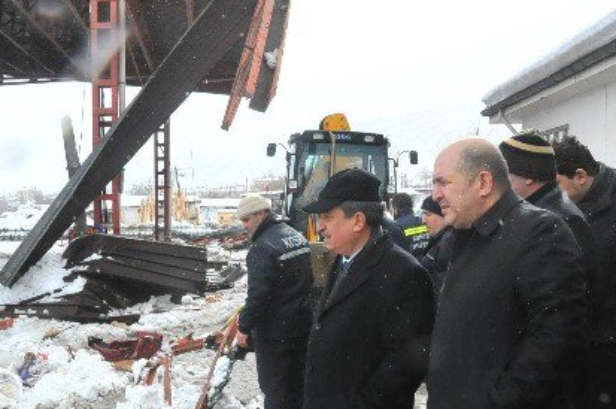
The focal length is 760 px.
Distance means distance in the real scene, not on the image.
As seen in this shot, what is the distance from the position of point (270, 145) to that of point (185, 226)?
124ft

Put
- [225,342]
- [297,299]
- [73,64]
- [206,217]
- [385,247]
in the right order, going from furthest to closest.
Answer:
[206,217] > [73,64] > [225,342] > [297,299] > [385,247]

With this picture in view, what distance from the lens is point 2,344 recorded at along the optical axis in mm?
9146

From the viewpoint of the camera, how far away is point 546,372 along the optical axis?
8.27 feet

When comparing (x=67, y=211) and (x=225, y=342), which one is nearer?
(x=225, y=342)

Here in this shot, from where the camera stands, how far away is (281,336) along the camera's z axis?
5.45m

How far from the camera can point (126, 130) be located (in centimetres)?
1272

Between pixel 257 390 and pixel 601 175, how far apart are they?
4444 millimetres

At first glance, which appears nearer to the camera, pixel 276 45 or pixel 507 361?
pixel 507 361

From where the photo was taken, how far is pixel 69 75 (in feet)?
77.6

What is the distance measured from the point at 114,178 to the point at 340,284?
12.1 metres

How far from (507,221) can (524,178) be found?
2.90 feet

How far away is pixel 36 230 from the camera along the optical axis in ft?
41.5

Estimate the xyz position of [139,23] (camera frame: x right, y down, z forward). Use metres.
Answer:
(-4.29, -4.60, 19.24)

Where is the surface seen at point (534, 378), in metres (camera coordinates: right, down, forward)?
(0.73, 0.56, 2.50)

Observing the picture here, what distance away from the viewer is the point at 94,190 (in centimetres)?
1326

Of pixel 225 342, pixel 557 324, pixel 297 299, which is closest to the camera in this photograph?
pixel 557 324

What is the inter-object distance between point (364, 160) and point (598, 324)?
926cm

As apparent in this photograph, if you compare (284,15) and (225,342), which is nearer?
(225,342)

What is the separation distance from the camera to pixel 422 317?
2963mm

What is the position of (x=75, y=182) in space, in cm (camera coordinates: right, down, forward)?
(-385, -36, 1229)

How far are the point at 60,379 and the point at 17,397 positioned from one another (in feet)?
1.50

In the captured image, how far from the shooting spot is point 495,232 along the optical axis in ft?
9.00
